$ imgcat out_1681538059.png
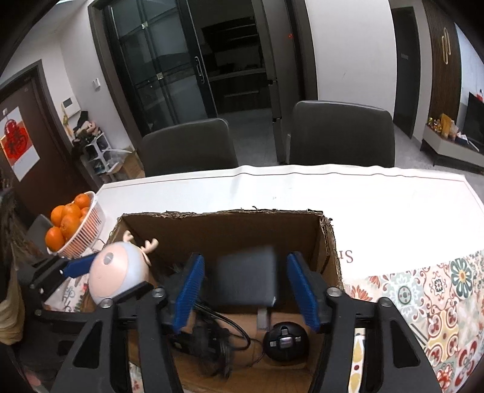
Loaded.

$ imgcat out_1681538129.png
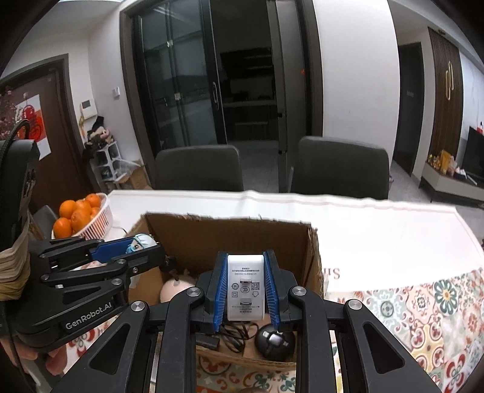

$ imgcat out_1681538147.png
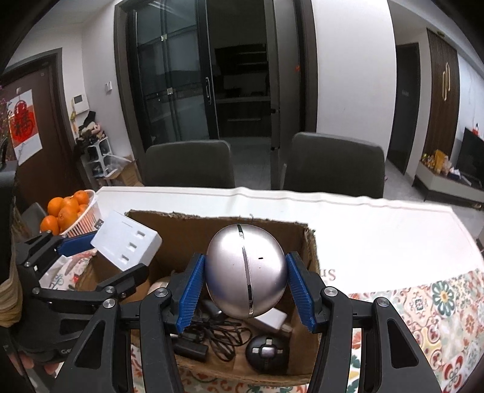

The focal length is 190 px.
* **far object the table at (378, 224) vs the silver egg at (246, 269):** The table.
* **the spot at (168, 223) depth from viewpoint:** 21.2 cm.
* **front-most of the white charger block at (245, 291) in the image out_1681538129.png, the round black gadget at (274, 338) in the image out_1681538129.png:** The white charger block.
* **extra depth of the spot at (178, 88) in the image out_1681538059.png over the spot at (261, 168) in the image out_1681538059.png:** 66.3 cm.
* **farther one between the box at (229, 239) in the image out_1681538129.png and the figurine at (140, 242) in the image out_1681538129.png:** The box.
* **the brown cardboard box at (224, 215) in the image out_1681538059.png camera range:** 16.5 cm.
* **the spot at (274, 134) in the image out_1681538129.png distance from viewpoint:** 298.2 cm.
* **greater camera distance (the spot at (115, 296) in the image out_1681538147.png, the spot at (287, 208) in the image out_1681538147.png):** The spot at (287, 208) in the image out_1681538147.png.
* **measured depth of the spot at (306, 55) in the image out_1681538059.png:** 76.6 cm.
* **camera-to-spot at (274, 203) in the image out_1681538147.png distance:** 46.1 cm.
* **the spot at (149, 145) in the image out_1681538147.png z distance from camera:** 151.3 cm.
